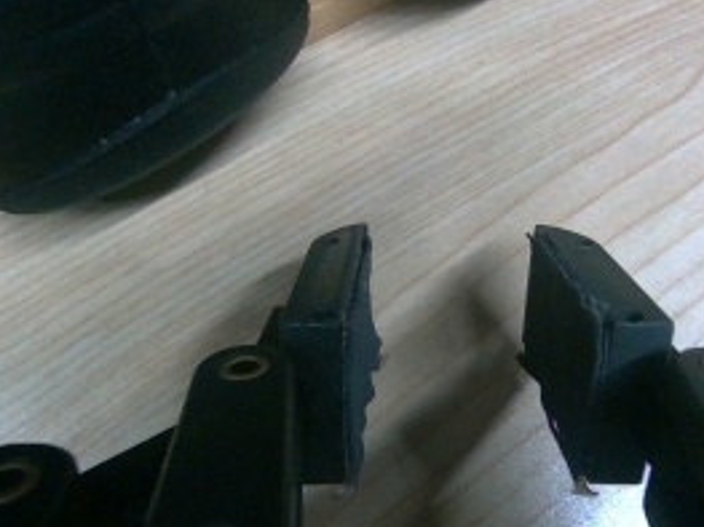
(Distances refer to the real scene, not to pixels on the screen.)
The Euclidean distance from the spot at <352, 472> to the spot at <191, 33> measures 6.9 cm.
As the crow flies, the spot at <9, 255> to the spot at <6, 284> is 0.6 cm.
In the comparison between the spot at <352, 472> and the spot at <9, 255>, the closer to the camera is the spot at <352, 472>.
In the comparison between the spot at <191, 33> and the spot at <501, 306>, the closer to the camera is the spot at <191, 33>.
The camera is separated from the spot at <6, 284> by 11.9 cm.
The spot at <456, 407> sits 10.7 cm from the camera.
